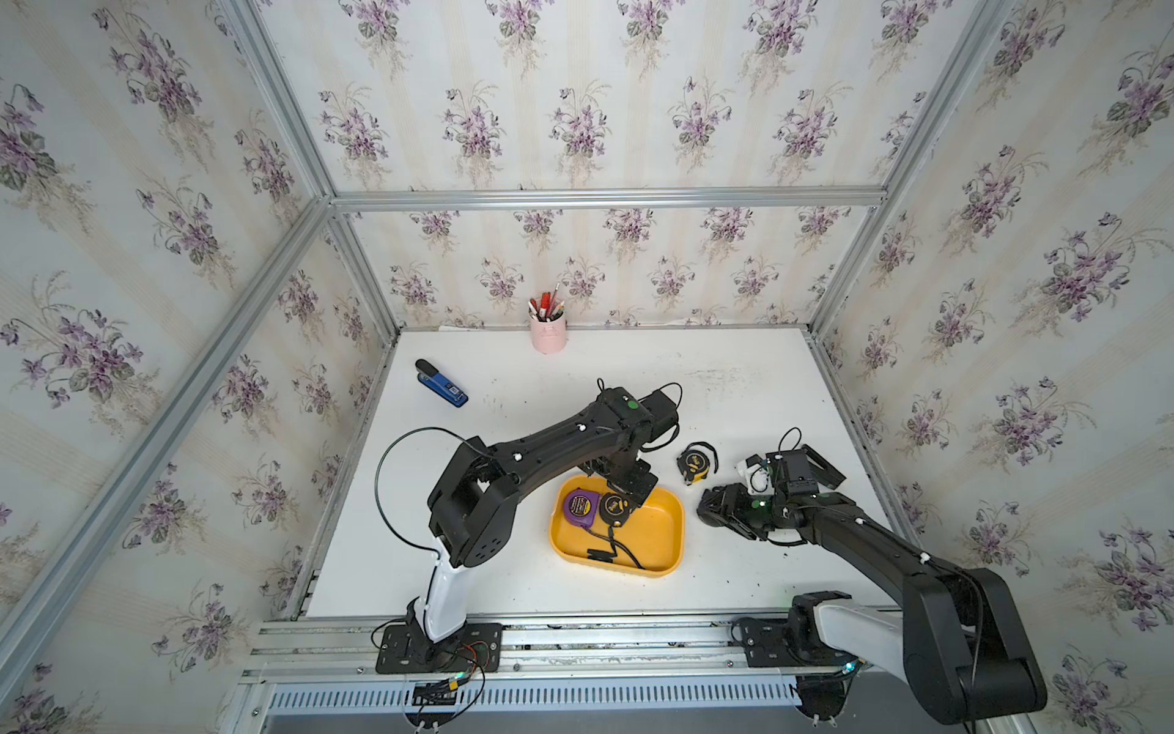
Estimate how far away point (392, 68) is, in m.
0.795
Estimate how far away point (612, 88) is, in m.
0.836
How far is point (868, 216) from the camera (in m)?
1.011
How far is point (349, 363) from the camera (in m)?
1.075
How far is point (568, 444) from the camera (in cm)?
55.1
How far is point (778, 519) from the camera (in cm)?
73.3
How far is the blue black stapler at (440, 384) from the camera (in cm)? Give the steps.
Edges: (414, 365), (467, 404)
Actual size ≈ 16.2 cm
Apparent size = √((467 - 414)² + (404 - 365)²) = 66 px
Focal length ≈ 450 px
Depth = focal length × actual size / apparent size = 450 × 16.2 / 66 = 110.5 cm
